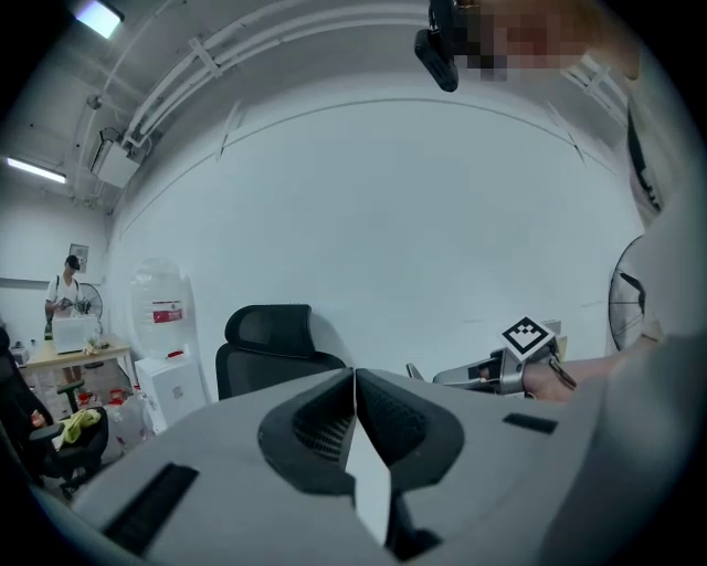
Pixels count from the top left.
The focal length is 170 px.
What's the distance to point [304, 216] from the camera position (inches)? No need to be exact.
25 inches from the camera.
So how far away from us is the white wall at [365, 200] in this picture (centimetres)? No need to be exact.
The depth is 59 centimetres.
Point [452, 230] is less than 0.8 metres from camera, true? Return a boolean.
true
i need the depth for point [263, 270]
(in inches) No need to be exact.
It's about 25 inches away.
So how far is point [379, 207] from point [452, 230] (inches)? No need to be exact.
I get 11 inches.
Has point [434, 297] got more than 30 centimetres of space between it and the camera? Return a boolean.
true
